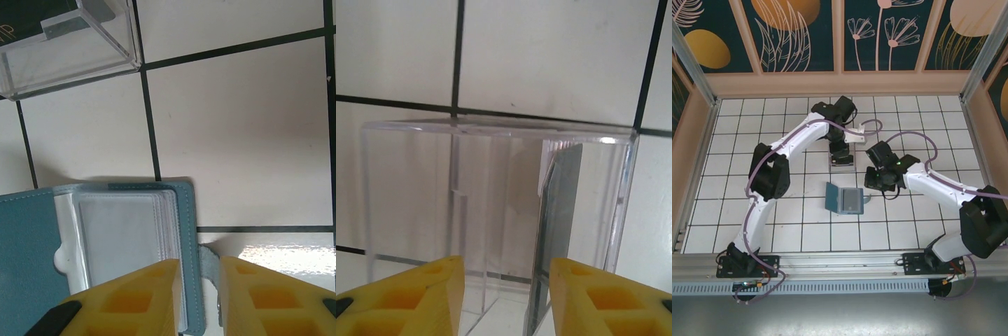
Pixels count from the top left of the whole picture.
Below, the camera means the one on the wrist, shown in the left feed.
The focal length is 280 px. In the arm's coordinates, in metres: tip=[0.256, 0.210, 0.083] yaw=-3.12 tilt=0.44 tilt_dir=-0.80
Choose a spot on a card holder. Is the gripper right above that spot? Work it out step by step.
Card holder: at (12, 252)
Spot straight below the gripper: (236, 212)
Error right in the image ≈ -0.130 m
Error up in the image ≈ -0.024 m
Image right, in the arm's axes = (cos(yaw), sin(yaw)) = (cos(-3.12), sin(-3.12)) = (-1.000, -0.022)
Image up, in the arm's axes = (-sin(yaw), cos(yaw)) = (0.022, -1.000)
Move = error right × image right + error up × image up = -0.130 × (-1.000, -0.022) + (-0.024) × (0.022, -1.000) = (0.129, 0.027) m
Target = tip + move = (0.256, 0.210) + (0.129, 0.027) = (0.385, 0.237) m
Length of the move = √(0.129² + 0.027²) = 0.132 m
Lined up (within 0.02 m)? 0.132 ≥ 0.02, so no
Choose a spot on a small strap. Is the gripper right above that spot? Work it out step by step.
Small strap: at (210, 262)
Spot straight below the gripper: (236, 212)
Error right in the image ≈ -0.016 m
Error up in the image ≈ -0.035 m
Image right, in the arm's axes = (cos(yaw), sin(yaw)) = (cos(-3.12), sin(-3.12)) = (-1.000, -0.022)
Image up, in the arm's axes = (-sin(yaw), cos(yaw)) = (0.022, -1.000)
Move = error right × image right + error up × image up = -0.016 × (-1.000, -0.022) + (-0.035) × (0.022, -1.000) = (0.015, 0.035) m
Target = tip + move = (0.256, 0.210) + (0.015, 0.035) = (0.271, 0.245) m
Length of the move = √(0.015² + 0.035²) = 0.038 m
Lined up (within 0.02 m)? 0.038 ≥ 0.02, so no
